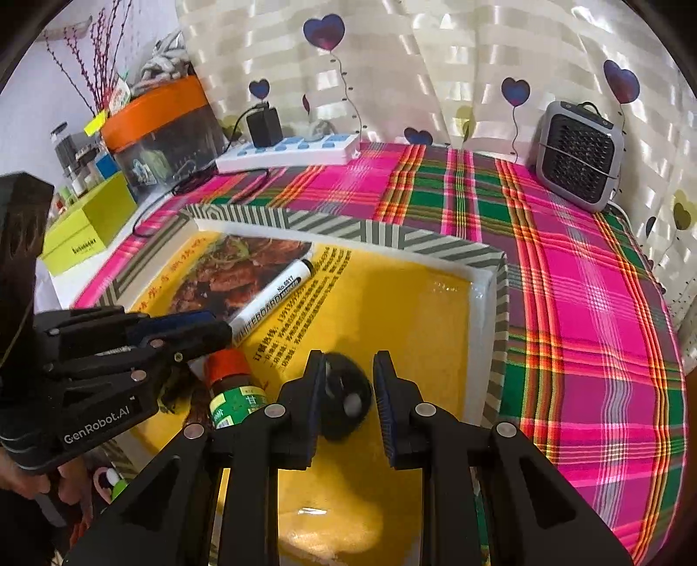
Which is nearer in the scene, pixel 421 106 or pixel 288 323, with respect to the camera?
pixel 288 323

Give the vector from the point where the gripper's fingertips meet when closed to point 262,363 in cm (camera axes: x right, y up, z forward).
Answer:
(-5.3, -0.8, 2.8)

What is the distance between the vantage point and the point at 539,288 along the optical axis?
17.3 cm

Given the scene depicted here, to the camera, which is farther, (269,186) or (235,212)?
(269,186)

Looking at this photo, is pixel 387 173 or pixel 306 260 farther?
pixel 387 173

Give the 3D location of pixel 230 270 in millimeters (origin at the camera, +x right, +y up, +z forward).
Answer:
(-102, 19, 219)

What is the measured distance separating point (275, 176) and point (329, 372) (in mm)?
334

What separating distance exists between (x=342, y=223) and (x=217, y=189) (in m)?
0.28

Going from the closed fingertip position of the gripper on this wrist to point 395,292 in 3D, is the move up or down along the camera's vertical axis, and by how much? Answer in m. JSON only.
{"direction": "up", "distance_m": 0.036}

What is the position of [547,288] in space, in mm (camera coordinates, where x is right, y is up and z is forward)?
(161, 3, 172)

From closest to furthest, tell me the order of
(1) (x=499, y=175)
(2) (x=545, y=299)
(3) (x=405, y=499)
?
(3) (x=405, y=499), (2) (x=545, y=299), (1) (x=499, y=175)

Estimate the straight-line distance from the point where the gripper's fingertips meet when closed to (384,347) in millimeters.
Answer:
36

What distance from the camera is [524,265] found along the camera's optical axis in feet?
0.63

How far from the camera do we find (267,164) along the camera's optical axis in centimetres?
38.2

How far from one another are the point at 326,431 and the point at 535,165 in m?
0.44

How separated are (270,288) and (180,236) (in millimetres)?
174

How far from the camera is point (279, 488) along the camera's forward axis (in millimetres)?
109

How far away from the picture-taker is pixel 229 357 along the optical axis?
13.0 centimetres

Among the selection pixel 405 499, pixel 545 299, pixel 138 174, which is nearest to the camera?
pixel 405 499

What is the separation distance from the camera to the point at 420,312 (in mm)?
170

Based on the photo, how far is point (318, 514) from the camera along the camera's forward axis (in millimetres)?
99

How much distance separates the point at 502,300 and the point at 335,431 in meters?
0.12

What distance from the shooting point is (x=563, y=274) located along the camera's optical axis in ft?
0.58

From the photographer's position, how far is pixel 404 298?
0.18 m

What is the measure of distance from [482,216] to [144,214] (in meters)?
0.53

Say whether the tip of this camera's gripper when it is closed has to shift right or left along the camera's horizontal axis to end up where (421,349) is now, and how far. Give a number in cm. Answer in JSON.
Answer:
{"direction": "right", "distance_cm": 4.4}

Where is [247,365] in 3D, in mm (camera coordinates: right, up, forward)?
(-53, -39, 132)
